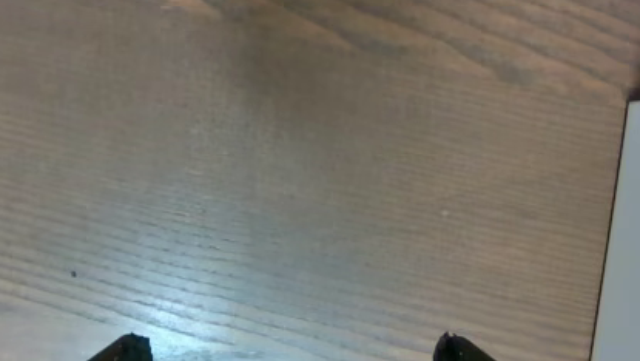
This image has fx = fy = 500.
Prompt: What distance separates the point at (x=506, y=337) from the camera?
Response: The point at (x=506, y=337) sits about 12 inches away.

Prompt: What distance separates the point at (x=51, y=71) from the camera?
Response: The point at (x=51, y=71) sits about 10 inches away.

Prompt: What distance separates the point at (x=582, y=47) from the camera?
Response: The point at (x=582, y=47) sits about 12 inches away.

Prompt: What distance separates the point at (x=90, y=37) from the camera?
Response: The point at (x=90, y=37) sits about 10 inches away.

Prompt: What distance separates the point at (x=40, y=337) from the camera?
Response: The point at (x=40, y=337) sits about 10 inches away.

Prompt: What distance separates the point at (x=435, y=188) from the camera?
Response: The point at (x=435, y=188) sits about 12 inches away.

